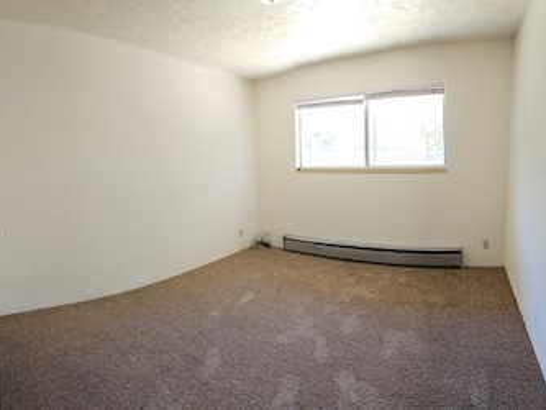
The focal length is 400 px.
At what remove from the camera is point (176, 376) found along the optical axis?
79.7 inches

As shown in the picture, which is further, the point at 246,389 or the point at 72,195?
the point at 72,195

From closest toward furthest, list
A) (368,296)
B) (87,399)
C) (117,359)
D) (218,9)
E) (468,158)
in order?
(87,399) → (117,359) → (218,9) → (368,296) → (468,158)

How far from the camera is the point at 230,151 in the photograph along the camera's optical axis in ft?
14.4

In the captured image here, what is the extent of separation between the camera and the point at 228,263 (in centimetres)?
413

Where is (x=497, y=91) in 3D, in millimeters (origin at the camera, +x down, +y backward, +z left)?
(-979, -3498, -1921)

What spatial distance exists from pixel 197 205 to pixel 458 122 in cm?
256

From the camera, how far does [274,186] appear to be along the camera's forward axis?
4.69 m

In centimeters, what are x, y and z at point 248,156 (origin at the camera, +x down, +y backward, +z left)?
(-57, -468, 30)

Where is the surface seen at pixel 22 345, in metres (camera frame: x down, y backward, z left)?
(0.85, -2.35, 1.52)

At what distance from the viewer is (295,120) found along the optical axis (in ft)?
14.5

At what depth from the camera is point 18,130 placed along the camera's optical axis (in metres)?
2.71

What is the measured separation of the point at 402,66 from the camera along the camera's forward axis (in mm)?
3742

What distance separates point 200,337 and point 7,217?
63.0 inches

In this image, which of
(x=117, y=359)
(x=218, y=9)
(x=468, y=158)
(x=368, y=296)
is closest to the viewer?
(x=117, y=359)

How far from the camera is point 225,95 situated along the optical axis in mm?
4266

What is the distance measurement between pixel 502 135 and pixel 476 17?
1.09 meters

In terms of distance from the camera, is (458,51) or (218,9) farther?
(458,51)

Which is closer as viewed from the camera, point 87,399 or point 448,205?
point 87,399

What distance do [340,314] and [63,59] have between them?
8.83ft

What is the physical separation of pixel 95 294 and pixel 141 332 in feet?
2.83

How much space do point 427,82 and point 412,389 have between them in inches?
110

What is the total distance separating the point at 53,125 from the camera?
9.39 feet
